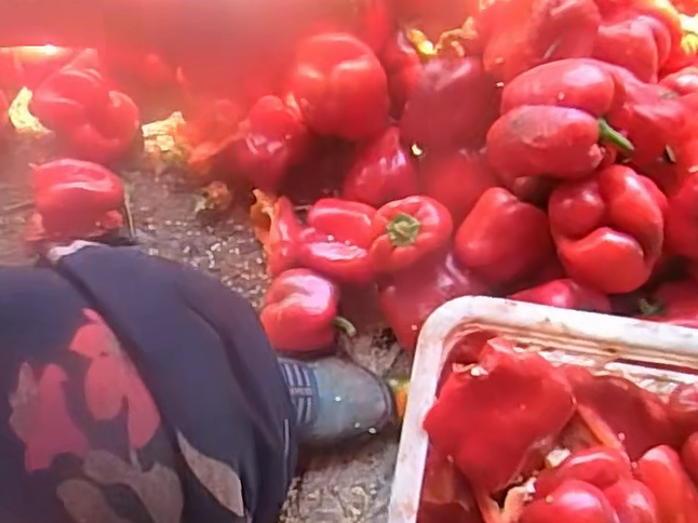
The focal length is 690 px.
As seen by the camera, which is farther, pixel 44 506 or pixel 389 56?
pixel 389 56

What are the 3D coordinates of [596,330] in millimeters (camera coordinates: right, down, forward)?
(154, 42, 428)

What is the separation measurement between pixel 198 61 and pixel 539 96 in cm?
42.3

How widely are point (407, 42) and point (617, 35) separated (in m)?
0.214

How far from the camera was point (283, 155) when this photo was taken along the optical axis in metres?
0.742

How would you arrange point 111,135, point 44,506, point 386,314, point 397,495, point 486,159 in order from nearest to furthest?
point 44,506
point 397,495
point 486,159
point 386,314
point 111,135

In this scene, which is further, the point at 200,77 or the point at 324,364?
the point at 200,77

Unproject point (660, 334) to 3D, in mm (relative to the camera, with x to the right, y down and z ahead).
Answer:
(191, 45, 424)

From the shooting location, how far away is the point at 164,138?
810 mm

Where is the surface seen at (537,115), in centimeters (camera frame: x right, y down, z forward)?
(14.7, -11.4, 54.1)

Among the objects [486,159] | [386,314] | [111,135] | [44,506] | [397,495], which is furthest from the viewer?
[111,135]

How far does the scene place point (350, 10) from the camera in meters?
0.752

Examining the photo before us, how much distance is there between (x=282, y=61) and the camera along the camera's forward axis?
2.617 feet

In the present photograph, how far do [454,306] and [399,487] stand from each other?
0.114 m

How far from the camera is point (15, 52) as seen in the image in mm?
781

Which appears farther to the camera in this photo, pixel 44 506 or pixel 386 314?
pixel 386 314

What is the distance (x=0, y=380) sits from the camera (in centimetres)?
24.2

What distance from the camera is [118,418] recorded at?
236mm

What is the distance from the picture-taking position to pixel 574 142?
0.536 m

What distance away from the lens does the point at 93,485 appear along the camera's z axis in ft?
0.762

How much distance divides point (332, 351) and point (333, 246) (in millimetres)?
105

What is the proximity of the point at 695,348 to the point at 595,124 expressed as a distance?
0.188 metres

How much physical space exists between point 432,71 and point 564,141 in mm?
187
